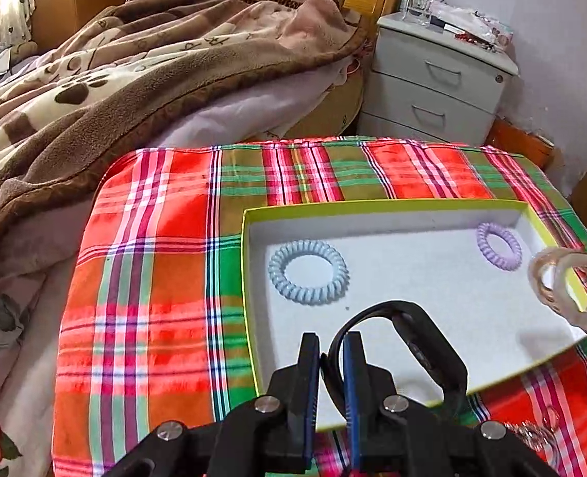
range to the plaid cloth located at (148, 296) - 21 cm
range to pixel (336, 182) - 29 cm
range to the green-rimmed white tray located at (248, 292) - 20 cm
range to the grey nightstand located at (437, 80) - 73 cm
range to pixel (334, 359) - 12 cm
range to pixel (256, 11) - 81 cm
